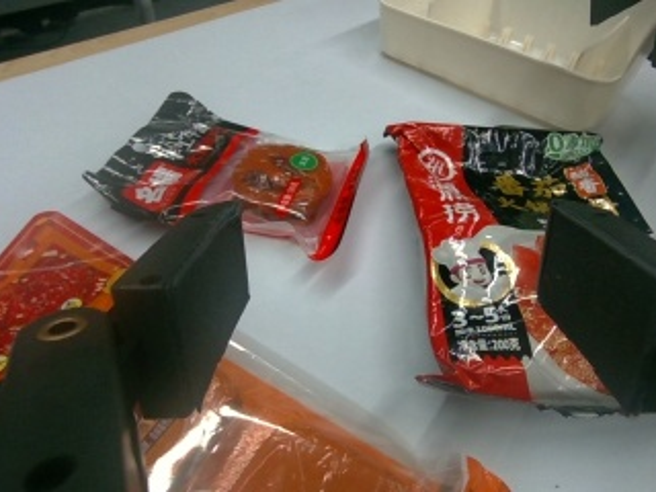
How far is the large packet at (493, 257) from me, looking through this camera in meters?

0.205 meters.

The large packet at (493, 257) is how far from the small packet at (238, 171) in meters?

0.154 meters.

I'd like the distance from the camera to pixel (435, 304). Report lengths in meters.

0.192 meters.

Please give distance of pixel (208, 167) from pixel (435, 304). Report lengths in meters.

0.167 meters.

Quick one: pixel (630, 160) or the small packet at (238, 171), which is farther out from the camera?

Pixel (630, 160).

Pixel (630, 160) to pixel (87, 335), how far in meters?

0.389 meters.

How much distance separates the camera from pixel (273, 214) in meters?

0.252 meters.

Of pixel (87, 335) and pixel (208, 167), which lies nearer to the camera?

Pixel (87, 335).

